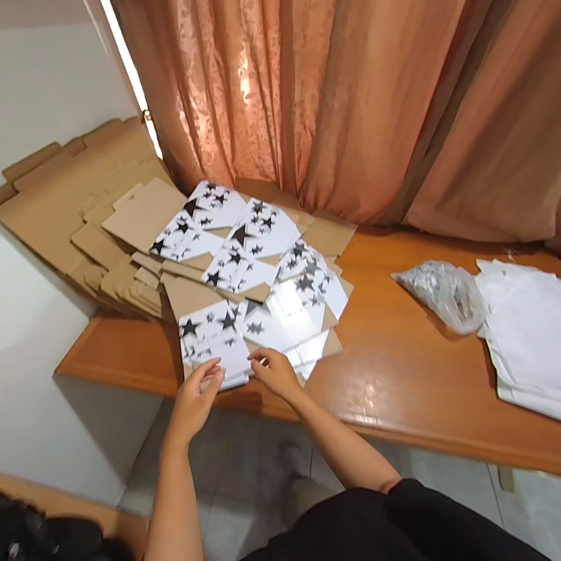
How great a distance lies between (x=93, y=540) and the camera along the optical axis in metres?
0.475

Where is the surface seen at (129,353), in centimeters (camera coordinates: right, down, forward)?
(-42.7, 20.6, 70.7)

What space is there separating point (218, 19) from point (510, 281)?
1184 mm

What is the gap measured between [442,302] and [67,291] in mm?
1096

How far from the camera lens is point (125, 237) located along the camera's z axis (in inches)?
29.66

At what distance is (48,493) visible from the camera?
21.29 inches

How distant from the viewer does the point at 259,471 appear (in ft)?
3.879

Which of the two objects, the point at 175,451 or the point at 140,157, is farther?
the point at 140,157

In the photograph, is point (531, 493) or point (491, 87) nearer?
point (491, 87)

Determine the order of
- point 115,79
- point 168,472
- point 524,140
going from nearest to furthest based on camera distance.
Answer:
point 168,472 → point 524,140 → point 115,79

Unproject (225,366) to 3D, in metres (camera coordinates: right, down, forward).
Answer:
(-0.142, 0.221, 0.645)

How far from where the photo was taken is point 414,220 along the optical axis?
1031mm

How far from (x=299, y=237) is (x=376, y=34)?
0.553 meters

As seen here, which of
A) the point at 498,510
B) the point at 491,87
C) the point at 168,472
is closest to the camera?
the point at 168,472

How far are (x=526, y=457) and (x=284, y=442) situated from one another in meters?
0.916

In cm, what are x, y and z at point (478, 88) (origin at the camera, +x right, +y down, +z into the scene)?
(52.0, -50.4, 66.0)

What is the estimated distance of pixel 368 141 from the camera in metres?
0.762

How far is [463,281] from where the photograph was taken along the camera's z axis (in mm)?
767

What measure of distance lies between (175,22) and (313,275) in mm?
799

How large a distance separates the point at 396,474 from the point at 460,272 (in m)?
0.612

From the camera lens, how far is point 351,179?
896mm

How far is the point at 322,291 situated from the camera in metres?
0.823

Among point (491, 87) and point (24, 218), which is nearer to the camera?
point (24, 218)
